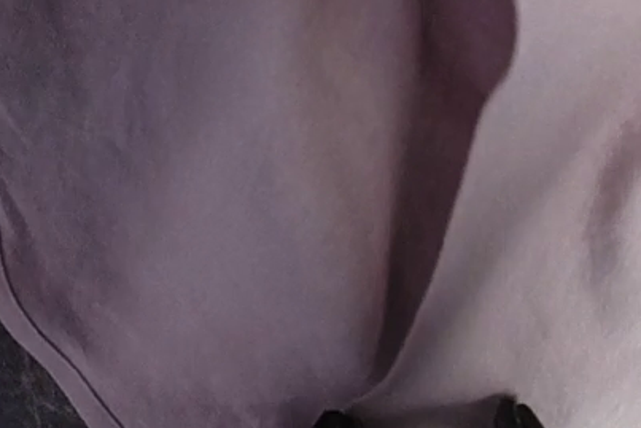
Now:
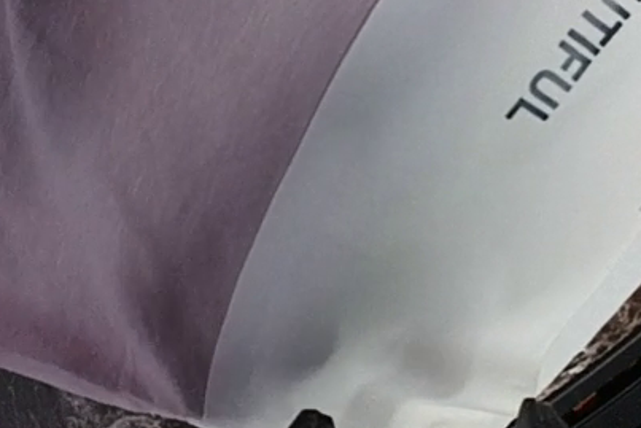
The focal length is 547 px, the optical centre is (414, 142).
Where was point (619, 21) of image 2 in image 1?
out of view
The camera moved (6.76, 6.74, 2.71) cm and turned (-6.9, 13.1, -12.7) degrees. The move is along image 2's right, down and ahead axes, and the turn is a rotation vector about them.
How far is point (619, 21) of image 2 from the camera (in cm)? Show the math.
Match in image 1: out of view, so can't triangulate
Depth ≈ 9.3 cm
